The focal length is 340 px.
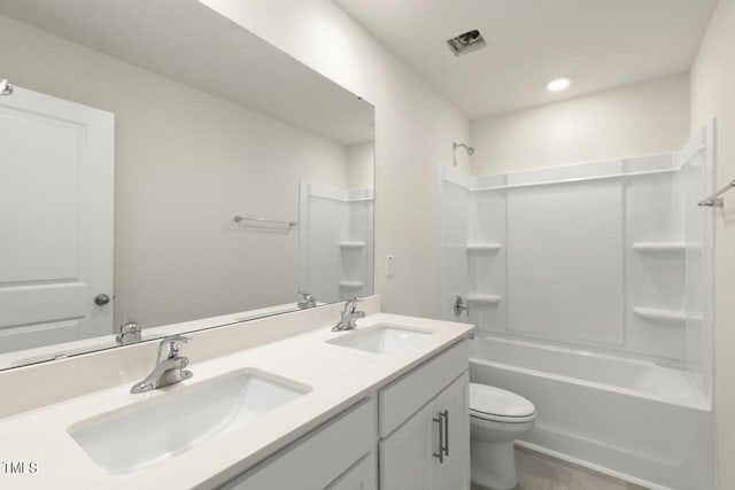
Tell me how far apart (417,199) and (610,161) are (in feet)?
4.98

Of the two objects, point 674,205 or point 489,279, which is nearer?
point 674,205

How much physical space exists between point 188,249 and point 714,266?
7.82 feet

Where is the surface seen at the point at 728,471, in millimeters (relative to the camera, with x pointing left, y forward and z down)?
(-1594, 1500, 999)

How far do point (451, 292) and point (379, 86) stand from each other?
159cm

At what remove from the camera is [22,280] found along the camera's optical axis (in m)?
0.81

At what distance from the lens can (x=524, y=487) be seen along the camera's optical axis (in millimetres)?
1843

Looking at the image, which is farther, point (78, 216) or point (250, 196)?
point (250, 196)

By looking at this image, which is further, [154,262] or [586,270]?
[586,270]

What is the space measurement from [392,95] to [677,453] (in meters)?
2.49

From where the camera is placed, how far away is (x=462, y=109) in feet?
9.49

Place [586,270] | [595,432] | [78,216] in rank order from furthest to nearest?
[586,270] → [595,432] → [78,216]

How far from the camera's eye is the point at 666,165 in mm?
2344

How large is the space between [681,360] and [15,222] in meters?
3.36

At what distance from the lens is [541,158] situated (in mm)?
2803

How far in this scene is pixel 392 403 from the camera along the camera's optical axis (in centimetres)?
100

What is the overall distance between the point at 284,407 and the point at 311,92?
132cm

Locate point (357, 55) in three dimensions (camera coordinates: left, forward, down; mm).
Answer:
(51, 1784, -995)

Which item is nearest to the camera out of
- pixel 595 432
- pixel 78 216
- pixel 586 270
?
pixel 78 216

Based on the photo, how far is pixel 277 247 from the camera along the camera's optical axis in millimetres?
1415

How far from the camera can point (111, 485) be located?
514 mm

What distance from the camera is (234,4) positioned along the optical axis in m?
1.21

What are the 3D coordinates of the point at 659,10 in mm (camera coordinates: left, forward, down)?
(-1448, 1684, -1161)
